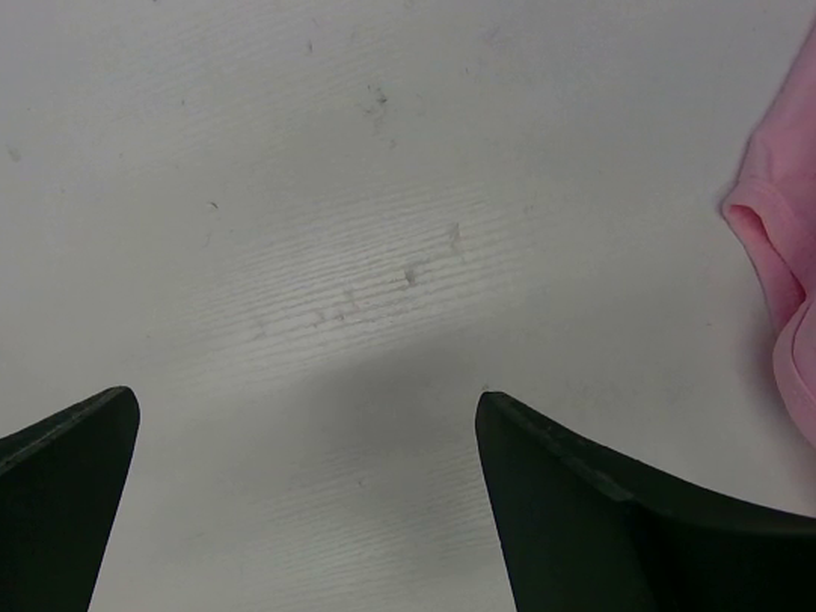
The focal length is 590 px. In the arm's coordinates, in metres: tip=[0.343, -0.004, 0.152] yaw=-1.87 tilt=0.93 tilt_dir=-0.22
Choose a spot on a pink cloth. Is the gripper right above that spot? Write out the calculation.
Pink cloth: at (771, 205)
Going straight down, the gripper lands at: (349, 382)
Error right in the picture ≈ 0.186 m
Error up in the picture ≈ 0.079 m
Picture right, in the arm's axes = (cos(yaw), sin(yaw)) = (cos(-1.87), sin(-1.87)) = (-0.295, -0.956)
Picture up, in the arm's axes = (-sin(yaw), cos(yaw)) = (0.956, -0.295)
Move = error right · picture right + error up · picture up = 0.186 · (-0.295, -0.956) + 0.079 · (0.956, -0.295) = (0.021, -0.201) m
New position = tip + move = (0.343, -0.004) + (0.021, -0.201) = (0.364, -0.205) m
Distance to move = √(0.021² + (-0.201)²) = 0.202 m
Lined up (within 0.02 m)? 0.202 ≥ 0.02, so no
